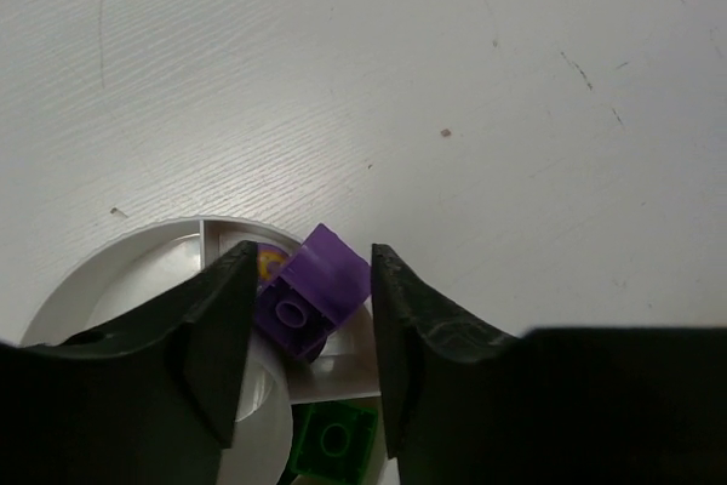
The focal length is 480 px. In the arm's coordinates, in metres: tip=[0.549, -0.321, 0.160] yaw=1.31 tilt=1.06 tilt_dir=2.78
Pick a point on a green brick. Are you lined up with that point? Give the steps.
Green brick: pixel (337, 439)
Where the gripper would land if lowered vertically: (303, 256)
Error right in the picture ≈ 0.018 m
Error up in the picture ≈ -0.076 m
Picture right, in the arm's axes = (cos(yaw), sin(yaw)) = (cos(1.31), sin(1.31)) = (0.258, 0.966)
Picture up, in the arm's axes = (-sin(yaw), cos(yaw)) = (-0.966, 0.258)
Move = error right × picture right + error up × picture up = 0.018 × (0.258, 0.966) + (-0.076) × (-0.966, 0.258) = (0.078, -0.002) m
New position = tip + move = (0.549, -0.321) + (0.078, -0.002) = (0.627, -0.323) m
Length of the move = √(0.078² + (-0.002)²) = 0.078 m
Lined up (within 0.02 m)? 0.078 ≥ 0.02, so no
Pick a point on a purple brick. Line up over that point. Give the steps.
Purple brick: pixel (310, 291)
Where the gripper would land if lowered vertically: (303, 256)
Error right in the picture ≈ 0.003 m
Error up in the picture ≈ -0.014 m
Picture right, in the arm's axes = (cos(yaw), sin(yaw)) = (cos(1.31), sin(1.31)) = (0.258, 0.966)
Picture up, in the arm's axes = (-sin(yaw), cos(yaw)) = (-0.966, 0.258)
Move = error right × picture right + error up × picture up = 0.003 × (0.258, 0.966) + (-0.014) × (-0.966, 0.258) = (0.014, -0.001) m
New position = tip + move = (0.549, -0.321) + (0.014, -0.001) = (0.563, -0.322) m
Length of the move = √(0.014² + (-0.001)²) = 0.014 m
Lined up to begin with (within 0.02 m)? 0.014 < 0.02, so yes
